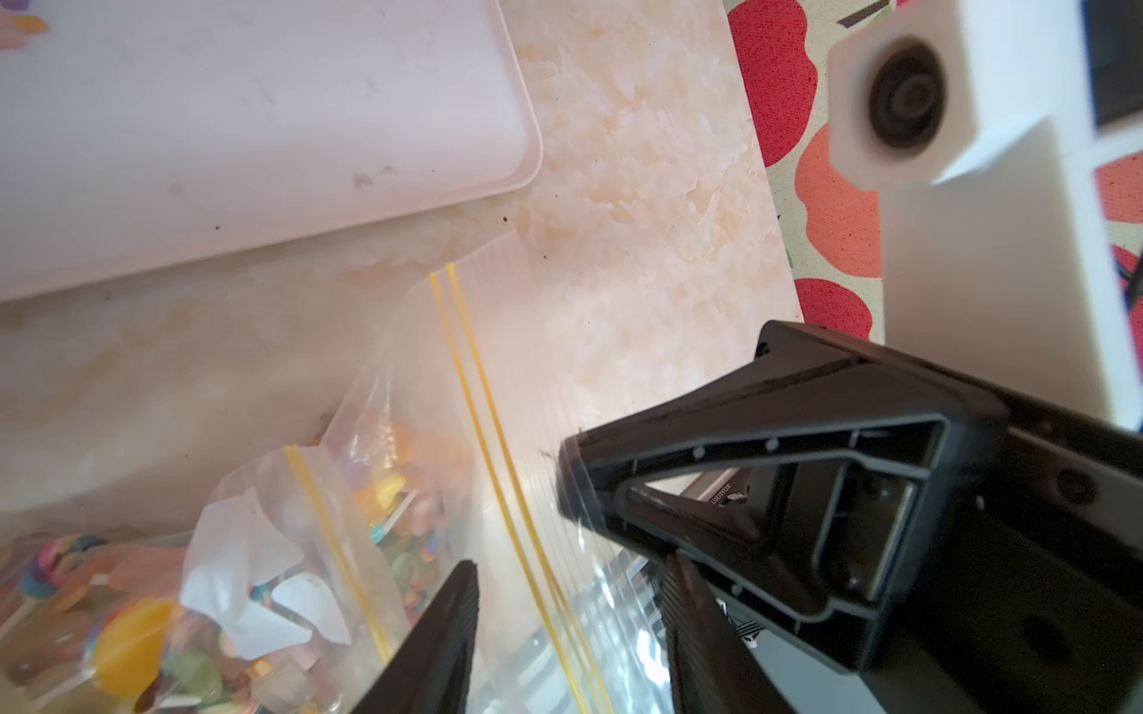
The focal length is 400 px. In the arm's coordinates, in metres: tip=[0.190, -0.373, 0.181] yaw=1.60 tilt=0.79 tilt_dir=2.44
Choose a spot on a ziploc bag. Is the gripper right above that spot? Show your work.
Ziploc bag: at (287, 633)
Spot straight below the gripper: (402, 465)
Gap right in the picture ≈ -0.054 m
Gap up in the picture ≈ -0.031 m
Picture right, in the arm's axes = (cos(yaw), sin(yaw)) = (cos(1.60), sin(1.60)) = (-0.029, 1.000)
Picture up, in the arm's axes = (-sin(yaw), cos(yaw)) = (-1.000, -0.029)
Move = gap right × picture right + gap up × picture up = -0.054 × (-0.029, 1.000) + (-0.031) × (-1.000, -0.029) = (0.033, -0.053) m
Goal = tip + move = (0.190, -0.373) + (0.033, -0.053) = (0.223, -0.426) m
Length of the move = √(0.033² + (-0.053)²) = 0.062 m
Lined up (within 0.02 m)? 0.062 ≥ 0.02, so no
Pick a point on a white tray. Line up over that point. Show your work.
White tray: at (208, 127)
Spot straight below the gripper: (402, 465)
Gap right in the picture ≈ -0.095 m
Gap up in the picture ≈ 0.161 m
Picture right, in the arm's axes = (cos(yaw), sin(yaw)) = (cos(1.60), sin(1.60)) = (-0.029, 1.000)
Picture up, in the arm's axes = (-sin(yaw), cos(yaw)) = (-1.000, -0.029)
Move = gap right × picture right + gap up × picture up = -0.095 × (-0.029, 1.000) + 0.161 × (-1.000, -0.029) = (-0.158, -0.100) m
Goal = tip + move = (0.190, -0.373) + (-0.158, -0.100) = (0.032, -0.473) m
Length of the move = √((-0.158)² + (-0.100)²) = 0.187 m
Already lined up (within 0.02 m)? 0.187 ≥ 0.02, so no
